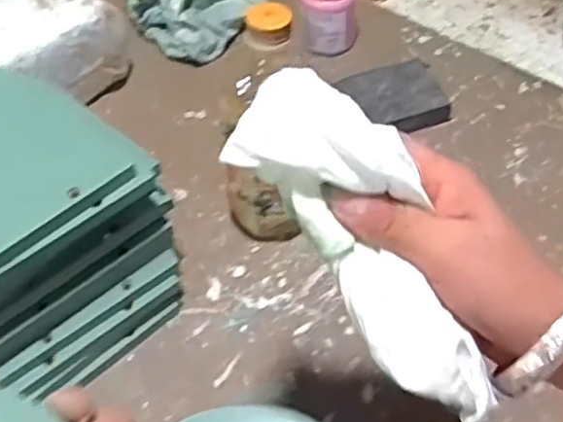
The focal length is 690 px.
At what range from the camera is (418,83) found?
66.7 cm

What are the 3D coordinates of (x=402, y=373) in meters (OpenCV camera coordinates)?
(0.048, 0.065, 0.275)

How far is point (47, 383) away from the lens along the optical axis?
487mm

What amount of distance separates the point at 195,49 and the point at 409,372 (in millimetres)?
521

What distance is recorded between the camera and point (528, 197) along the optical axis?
61.1cm

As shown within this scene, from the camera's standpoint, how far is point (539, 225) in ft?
1.956

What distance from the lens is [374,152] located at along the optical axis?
286 mm

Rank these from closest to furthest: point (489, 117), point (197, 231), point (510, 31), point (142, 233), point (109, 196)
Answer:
point (109, 196) < point (142, 233) < point (197, 231) < point (489, 117) < point (510, 31)

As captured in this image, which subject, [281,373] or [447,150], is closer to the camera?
[281,373]

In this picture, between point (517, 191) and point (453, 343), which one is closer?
point (453, 343)

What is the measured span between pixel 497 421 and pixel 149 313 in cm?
26.6

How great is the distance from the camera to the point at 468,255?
283 mm

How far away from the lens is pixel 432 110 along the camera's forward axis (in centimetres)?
64.7

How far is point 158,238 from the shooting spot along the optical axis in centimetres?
51.9

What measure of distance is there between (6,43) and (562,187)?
502mm

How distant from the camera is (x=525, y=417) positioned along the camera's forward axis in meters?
0.485

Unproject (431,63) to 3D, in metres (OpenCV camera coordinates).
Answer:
(0.159, -0.157, 0.724)

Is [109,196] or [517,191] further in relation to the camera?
[517,191]

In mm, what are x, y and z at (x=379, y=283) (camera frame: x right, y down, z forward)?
(42, 31, 292)

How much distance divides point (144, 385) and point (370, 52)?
1.384 ft

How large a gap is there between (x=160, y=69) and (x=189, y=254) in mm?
237

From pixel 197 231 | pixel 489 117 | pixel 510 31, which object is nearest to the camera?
pixel 197 231

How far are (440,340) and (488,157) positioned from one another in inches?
15.69
